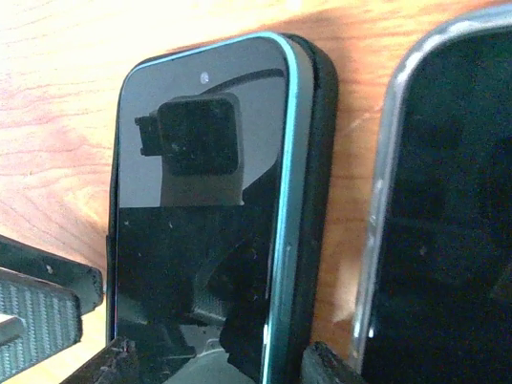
Along the gripper's pointing direction, would the black phone case at (325,74) lie beyond a 4 centimetres advance? (yes/no)

No

lateral offset of the black phone case at (325,74) from the gripper fingers?

Right by 2.4 centimetres

